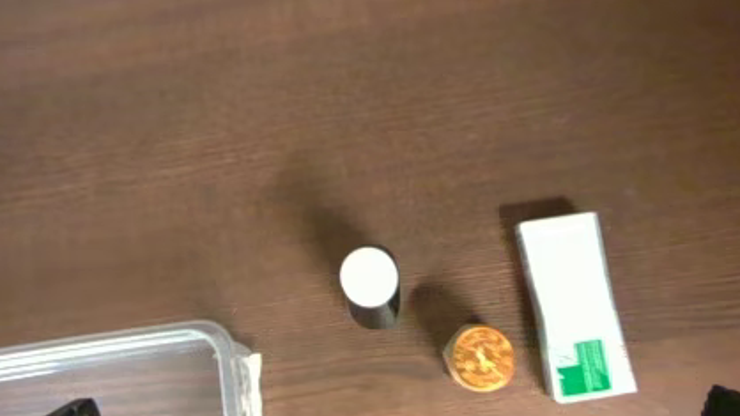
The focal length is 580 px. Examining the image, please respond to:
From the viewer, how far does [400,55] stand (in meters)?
0.466

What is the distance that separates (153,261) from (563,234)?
0.299m

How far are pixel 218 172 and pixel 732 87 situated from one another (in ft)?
1.339

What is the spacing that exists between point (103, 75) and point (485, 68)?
311 mm

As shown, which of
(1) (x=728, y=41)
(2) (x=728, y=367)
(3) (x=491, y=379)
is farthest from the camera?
(1) (x=728, y=41)

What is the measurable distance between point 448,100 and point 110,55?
0.280 m

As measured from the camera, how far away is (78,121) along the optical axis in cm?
46.5

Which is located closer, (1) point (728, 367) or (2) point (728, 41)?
(1) point (728, 367)

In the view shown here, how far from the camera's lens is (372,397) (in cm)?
40.1

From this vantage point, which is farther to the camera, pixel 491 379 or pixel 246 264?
pixel 246 264

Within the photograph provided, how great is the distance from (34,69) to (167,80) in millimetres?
113

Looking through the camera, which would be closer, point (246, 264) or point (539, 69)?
point (246, 264)

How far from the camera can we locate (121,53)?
1.570 feet

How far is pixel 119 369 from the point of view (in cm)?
41.3

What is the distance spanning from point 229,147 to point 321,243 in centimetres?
10.6

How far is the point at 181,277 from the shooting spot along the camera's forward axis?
42.8 centimetres

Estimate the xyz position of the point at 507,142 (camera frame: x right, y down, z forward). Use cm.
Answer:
(10.6, -5.0, 44.3)

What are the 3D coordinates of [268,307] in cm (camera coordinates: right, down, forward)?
(-7.4, 7.2, 41.9)

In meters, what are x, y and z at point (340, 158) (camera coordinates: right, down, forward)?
(-0.022, -0.038, 0.445)

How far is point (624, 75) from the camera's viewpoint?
1.489ft

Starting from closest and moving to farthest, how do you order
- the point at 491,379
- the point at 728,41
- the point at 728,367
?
the point at 491,379 → the point at 728,367 → the point at 728,41

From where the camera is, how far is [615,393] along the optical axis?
14.39 inches

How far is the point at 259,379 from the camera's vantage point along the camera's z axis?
399mm
